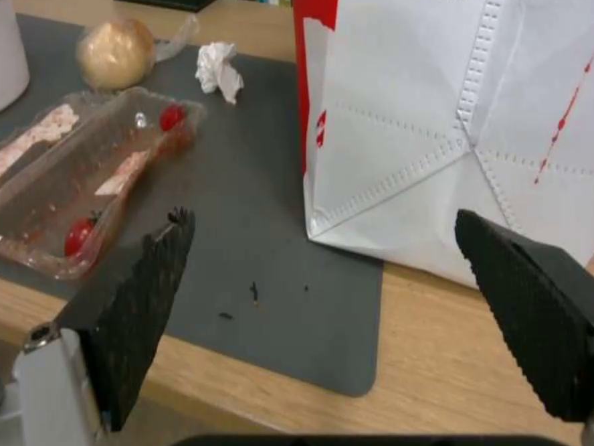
Of the spot at pixel column 72, row 6 and the spot at pixel column 316, row 240, the shallower in depth is the spot at pixel column 316, row 240.
The offset in depth of the spot at pixel column 168, row 116 relative to the spot at pixel column 10, row 207 is 0.09m.
The distance between the lens and the spot at pixel column 291, row 131 is 0.39m.
As the crow flies, the spot at pixel column 441, row 186 to the spot at pixel column 72, row 6 is 0.77m.
